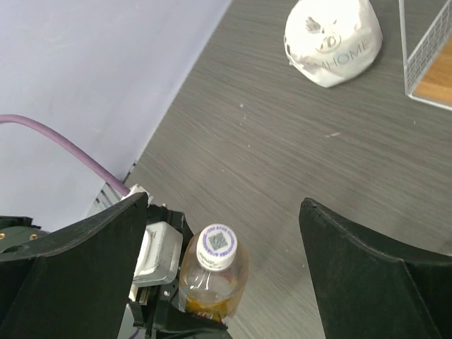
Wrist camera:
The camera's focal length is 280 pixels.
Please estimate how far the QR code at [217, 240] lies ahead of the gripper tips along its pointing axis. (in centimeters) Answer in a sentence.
That'd be 0.9cm.
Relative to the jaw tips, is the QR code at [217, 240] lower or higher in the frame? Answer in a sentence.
In the frame, the QR code at [217, 240] appears lower than the jaw tips.
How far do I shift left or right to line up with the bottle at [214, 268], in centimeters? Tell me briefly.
0.7cm left or so.
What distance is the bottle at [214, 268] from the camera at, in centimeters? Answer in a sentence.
It's 20.8cm away.
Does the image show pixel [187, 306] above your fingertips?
No.
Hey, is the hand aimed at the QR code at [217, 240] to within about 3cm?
no
